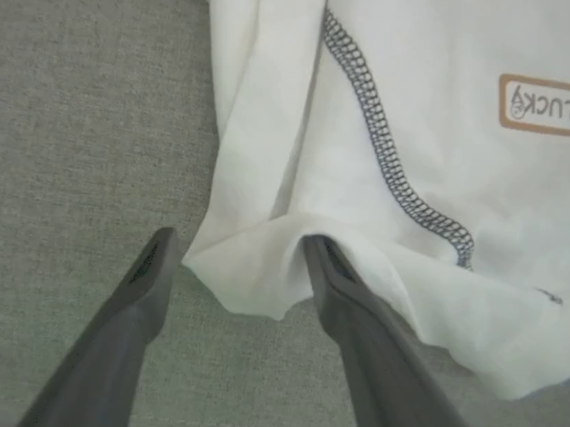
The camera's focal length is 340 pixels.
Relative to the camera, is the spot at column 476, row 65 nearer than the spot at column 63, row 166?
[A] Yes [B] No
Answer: B
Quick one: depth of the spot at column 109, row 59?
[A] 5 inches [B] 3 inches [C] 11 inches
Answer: A
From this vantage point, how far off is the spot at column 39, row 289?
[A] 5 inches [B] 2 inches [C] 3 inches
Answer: A
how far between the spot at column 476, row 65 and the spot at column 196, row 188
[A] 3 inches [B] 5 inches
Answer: B
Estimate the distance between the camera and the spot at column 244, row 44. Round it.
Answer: 5 inches
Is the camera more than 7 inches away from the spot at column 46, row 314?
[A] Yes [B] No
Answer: B
